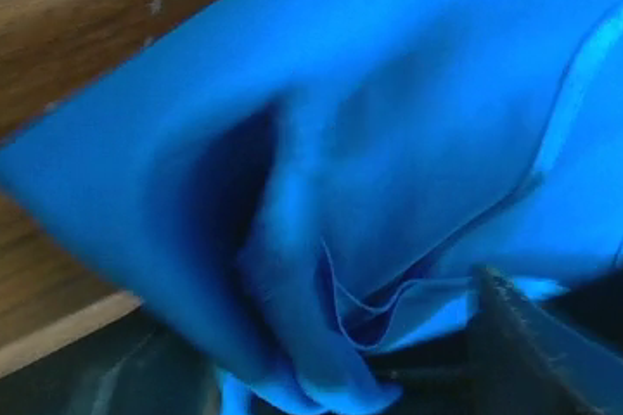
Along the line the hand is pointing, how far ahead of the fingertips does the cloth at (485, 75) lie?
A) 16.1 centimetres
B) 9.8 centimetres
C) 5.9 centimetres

C) 5.9 centimetres

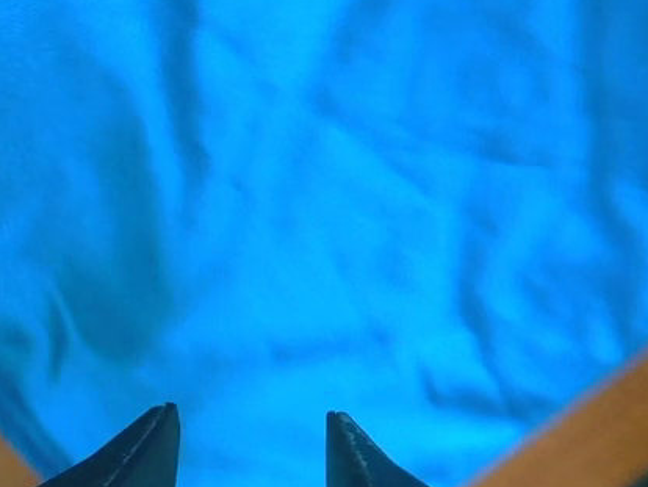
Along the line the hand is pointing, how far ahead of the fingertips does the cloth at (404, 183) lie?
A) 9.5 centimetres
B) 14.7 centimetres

A) 9.5 centimetres

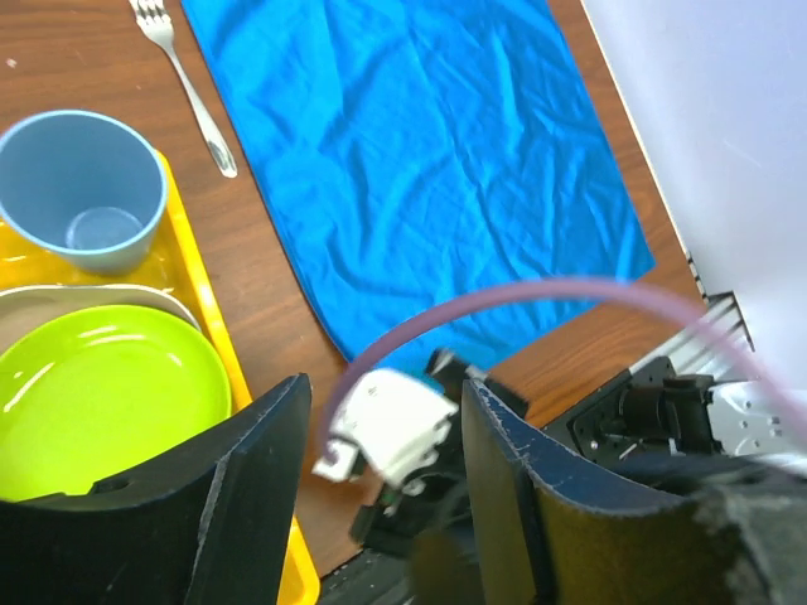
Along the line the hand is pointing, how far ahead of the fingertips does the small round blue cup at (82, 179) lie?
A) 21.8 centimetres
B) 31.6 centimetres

A) 21.8 centimetres

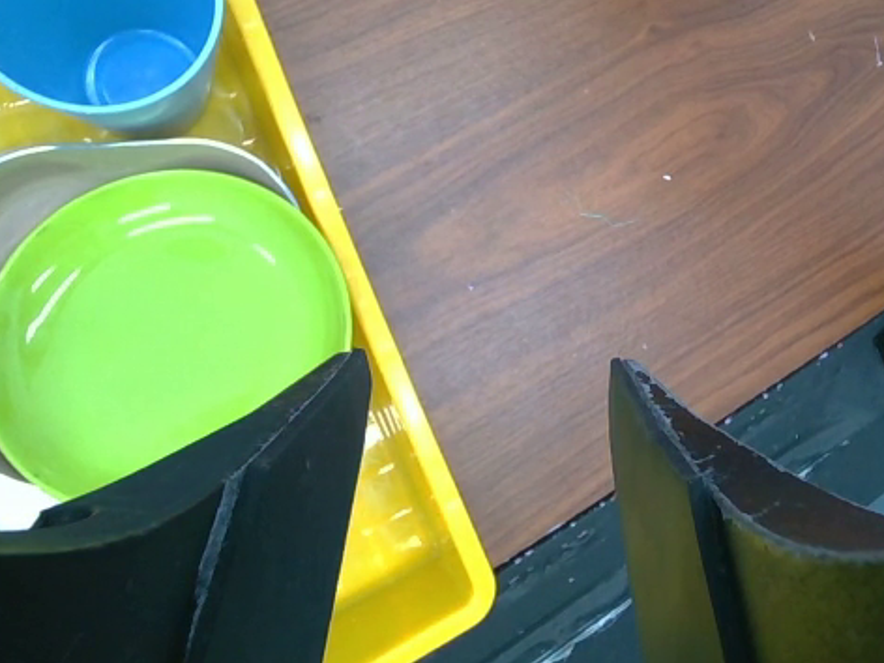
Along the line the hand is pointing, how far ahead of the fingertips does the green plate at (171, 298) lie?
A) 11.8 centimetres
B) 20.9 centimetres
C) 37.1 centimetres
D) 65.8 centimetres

A) 11.8 centimetres

